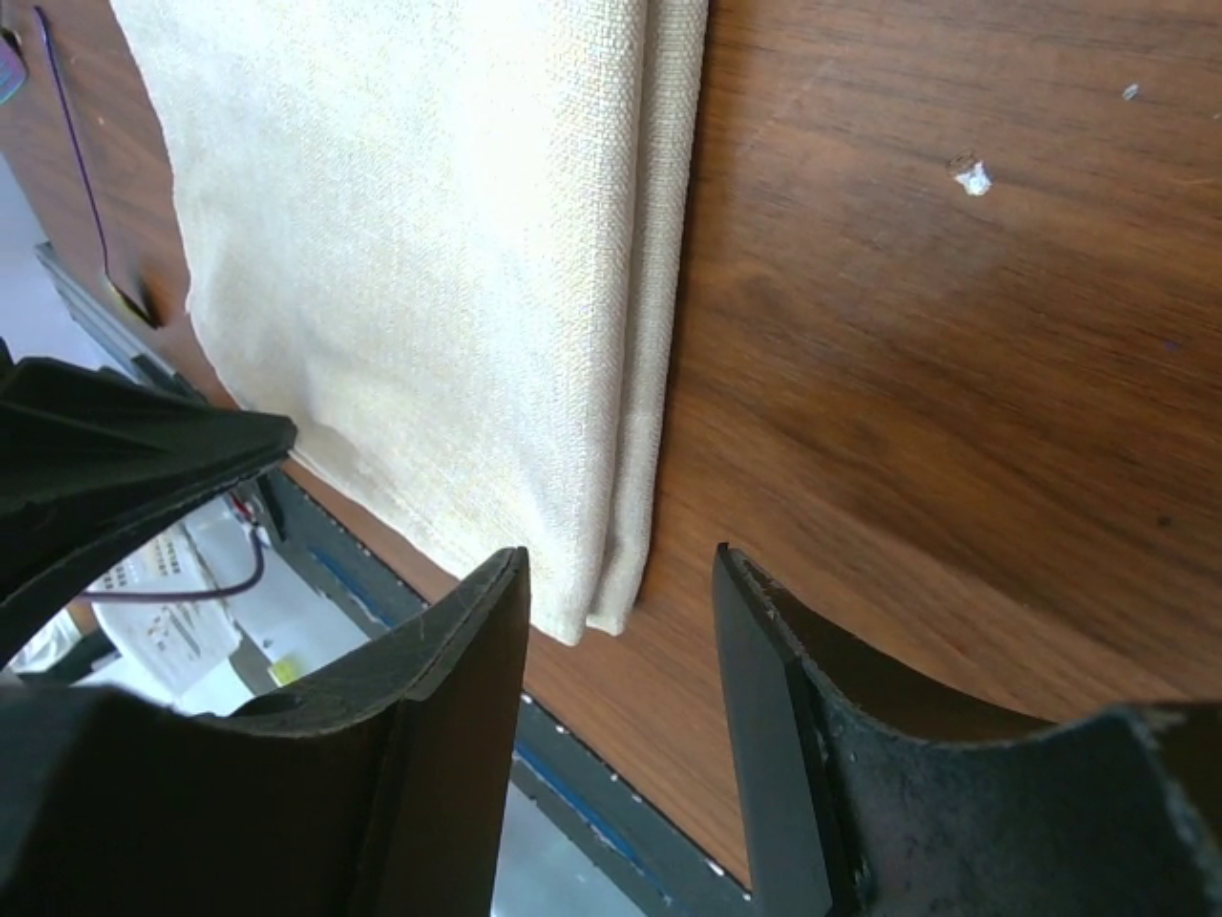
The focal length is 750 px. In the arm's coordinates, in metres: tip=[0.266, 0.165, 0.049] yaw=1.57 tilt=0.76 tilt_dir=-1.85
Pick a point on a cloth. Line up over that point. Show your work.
Cloth: at (430, 191)
Where the gripper would land: (740, 465)
Offset right in the picture ≈ -0.088 m
Offset up in the picture ≈ 0.045 m
Picture right, in the arm's axes = (cos(yaw), sin(yaw)) = (cos(1.57), sin(1.57)) = (0.001, 1.000)
Picture up, in the arm's axes = (-sin(yaw), cos(yaw)) = (-1.000, 0.001)
Move = offset right * picture right + offset up * picture up = -0.088 * (0.001, 1.000) + 0.045 * (-1.000, 0.001) = (-0.045, -0.088) m
Target = tip + move = (0.266, 0.165) + (-0.045, -0.088) = (0.221, 0.077) m
Distance to move = sqrt((-0.045)^2 + (-0.088)^2) = 0.099 m
Already lined up (within 0.02 m)? 0.099 >= 0.02, so no
